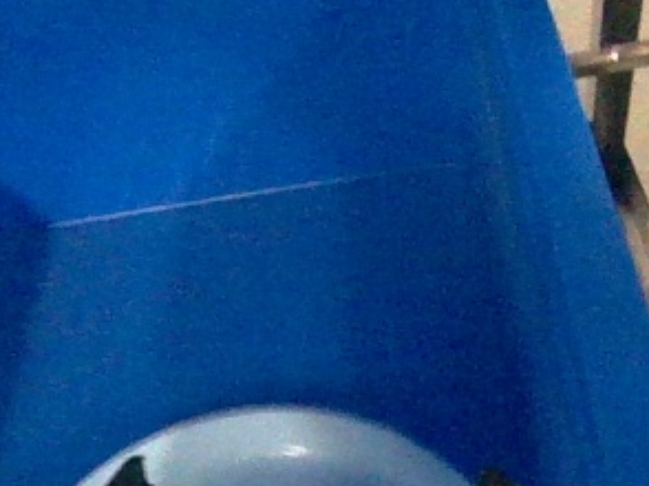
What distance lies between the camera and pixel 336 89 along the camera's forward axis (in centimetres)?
41.8

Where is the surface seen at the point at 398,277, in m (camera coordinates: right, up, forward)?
(0.033, -0.016, 0.409)

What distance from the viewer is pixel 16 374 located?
1.367 feet

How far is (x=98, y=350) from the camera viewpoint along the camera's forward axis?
1.370ft

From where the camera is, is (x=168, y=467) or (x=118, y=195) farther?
(x=118, y=195)

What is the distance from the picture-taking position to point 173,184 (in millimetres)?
462

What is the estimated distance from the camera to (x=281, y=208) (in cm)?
45.5

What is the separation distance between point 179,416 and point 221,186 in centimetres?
13.3

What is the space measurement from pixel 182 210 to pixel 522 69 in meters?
0.26

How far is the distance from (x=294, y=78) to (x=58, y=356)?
0.17m

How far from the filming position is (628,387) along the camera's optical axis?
0.17 m

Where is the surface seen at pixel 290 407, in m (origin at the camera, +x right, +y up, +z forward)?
(-0.014, -0.065, 0.347)

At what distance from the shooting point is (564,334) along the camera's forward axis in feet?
0.66

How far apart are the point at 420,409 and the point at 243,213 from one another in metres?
0.15

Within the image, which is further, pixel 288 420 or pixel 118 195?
pixel 118 195

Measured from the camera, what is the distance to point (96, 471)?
36.1cm

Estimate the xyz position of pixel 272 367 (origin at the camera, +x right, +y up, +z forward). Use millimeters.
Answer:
(-24, -56, 391)

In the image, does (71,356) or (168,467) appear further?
(71,356)

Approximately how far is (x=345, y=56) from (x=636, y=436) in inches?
10.71

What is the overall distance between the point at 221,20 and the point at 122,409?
18.0cm

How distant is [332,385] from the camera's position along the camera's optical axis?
1.239ft
